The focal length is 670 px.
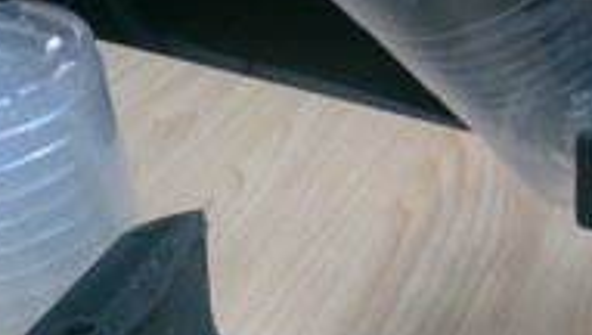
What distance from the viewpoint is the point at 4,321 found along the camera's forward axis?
0.125 meters

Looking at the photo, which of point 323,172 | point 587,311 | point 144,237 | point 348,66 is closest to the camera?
point 144,237

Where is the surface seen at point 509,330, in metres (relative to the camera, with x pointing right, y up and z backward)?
(0.100, -0.076, -0.300)

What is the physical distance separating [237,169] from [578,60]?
1.006 feet

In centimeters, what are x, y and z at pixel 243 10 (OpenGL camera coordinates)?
(-9.3, 28.3, -128.0)

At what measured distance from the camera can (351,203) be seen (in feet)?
1.247

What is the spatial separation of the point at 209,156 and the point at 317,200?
7.9 cm

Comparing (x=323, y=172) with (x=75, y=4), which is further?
(x=75, y=4)

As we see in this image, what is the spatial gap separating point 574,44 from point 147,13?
4.438 feet

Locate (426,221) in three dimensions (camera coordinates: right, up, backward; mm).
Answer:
(72, -30, -366)

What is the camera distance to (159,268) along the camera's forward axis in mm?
89

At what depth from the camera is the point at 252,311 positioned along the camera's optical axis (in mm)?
313

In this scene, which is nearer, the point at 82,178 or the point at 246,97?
the point at 82,178

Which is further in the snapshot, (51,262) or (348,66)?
(348,66)

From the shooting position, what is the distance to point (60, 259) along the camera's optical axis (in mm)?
124

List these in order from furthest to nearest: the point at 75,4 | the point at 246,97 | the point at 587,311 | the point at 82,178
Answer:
the point at 75,4
the point at 246,97
the point at 587,311
the point at 82,178

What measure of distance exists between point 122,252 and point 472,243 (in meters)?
0.286

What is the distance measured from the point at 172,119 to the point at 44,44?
1.096ft

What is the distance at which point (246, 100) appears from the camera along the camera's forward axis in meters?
0.473

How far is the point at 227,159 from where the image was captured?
1.363 ft

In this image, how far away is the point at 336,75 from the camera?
4.083ft

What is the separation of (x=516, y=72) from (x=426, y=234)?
0.249m

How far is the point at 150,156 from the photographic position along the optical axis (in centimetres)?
42.0
